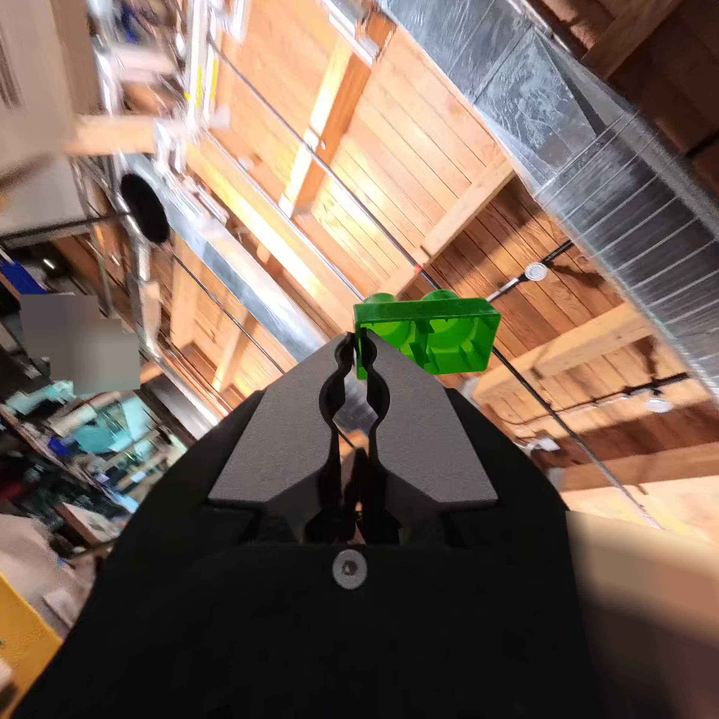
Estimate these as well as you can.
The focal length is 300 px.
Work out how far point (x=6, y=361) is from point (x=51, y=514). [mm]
Approx. 3715 mm.
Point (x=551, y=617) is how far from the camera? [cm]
Approx. 4.5 cm.
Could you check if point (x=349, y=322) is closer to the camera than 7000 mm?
Yes.
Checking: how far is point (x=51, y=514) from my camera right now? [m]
Approx. 4.570 m.
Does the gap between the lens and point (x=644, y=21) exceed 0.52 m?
Yes.
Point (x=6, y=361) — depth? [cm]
Approx. 238.2 cm.
